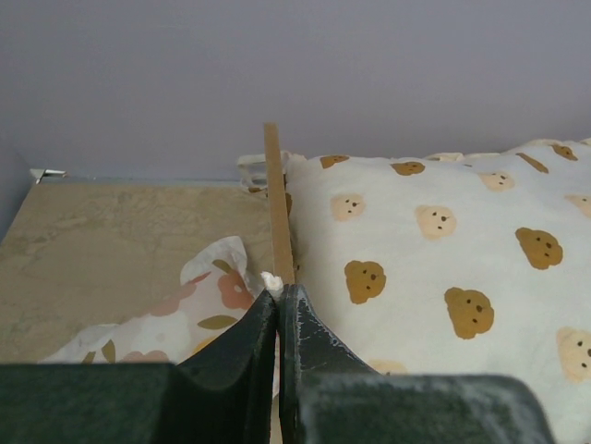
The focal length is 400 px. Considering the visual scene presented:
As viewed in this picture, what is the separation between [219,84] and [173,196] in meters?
0.198

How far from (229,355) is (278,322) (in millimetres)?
34

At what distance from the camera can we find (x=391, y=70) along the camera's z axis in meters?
0.484

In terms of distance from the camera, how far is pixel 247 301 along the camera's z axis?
1.488 ft

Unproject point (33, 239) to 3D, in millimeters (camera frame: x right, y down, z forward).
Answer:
(-373, 24, 572)

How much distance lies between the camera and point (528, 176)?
37.4 centimetres

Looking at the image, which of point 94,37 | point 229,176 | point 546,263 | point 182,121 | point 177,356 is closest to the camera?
point 546,263

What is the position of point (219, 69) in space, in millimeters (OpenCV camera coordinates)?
(-94, -187, 492)

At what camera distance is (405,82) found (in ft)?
1.627

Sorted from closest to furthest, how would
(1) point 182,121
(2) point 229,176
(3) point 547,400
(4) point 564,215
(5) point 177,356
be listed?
1. (3) point 547,400
2. (4) point 564,215
3. (5) point 177,356
4. (1) point 182,121
5. (2) point 229,176

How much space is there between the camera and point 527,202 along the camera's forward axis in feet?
1.122

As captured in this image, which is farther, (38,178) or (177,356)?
(38,178)

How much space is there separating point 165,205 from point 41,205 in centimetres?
18.8

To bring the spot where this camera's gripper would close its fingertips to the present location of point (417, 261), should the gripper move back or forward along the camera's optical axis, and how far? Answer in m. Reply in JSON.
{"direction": "forward", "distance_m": 0.170}

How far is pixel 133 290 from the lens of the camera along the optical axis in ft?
1.721

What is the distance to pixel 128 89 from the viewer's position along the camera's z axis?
521 millimetres

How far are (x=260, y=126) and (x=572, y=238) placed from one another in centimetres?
39.7

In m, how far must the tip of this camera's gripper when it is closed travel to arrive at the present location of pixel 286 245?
0.117

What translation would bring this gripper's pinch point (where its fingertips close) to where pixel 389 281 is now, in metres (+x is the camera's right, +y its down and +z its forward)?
(0.078, 0.022, 0.165)

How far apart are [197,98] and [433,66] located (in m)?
0.303

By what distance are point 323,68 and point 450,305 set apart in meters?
0.325

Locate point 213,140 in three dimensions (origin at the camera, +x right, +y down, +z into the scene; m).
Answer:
(-0.119, -0.119, 0.583)

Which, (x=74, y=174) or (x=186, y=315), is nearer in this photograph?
(x=186, y=315)

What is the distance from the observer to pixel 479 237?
1.052 ft

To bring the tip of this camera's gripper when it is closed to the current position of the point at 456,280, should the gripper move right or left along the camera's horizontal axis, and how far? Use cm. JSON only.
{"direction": "right", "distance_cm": 12.8}

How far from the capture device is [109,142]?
598 mm

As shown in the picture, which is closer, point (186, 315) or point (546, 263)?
point (546, 263)
